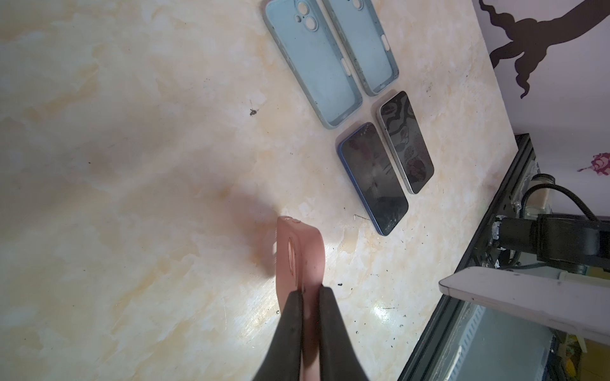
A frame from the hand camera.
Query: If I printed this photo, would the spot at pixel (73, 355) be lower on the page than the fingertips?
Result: yes
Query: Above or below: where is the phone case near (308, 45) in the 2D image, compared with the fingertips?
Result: above
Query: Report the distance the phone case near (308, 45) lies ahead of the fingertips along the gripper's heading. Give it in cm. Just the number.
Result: 24.8
